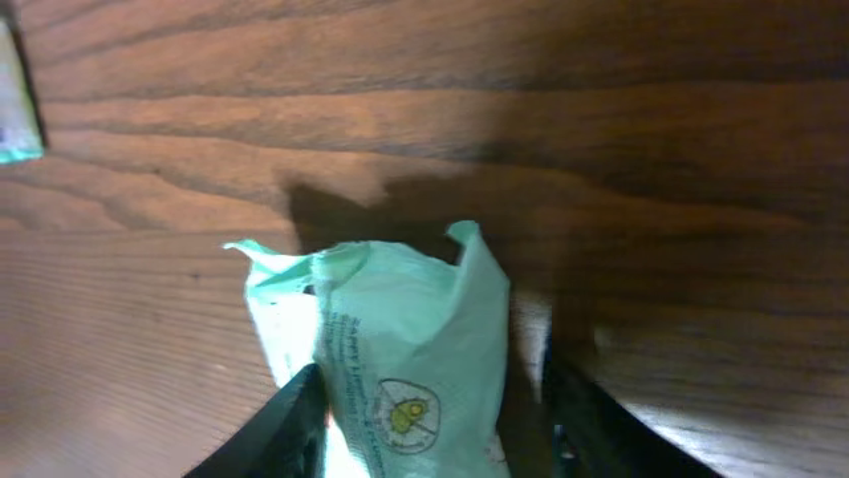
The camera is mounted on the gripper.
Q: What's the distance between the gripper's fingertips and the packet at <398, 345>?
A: 0.9 inches
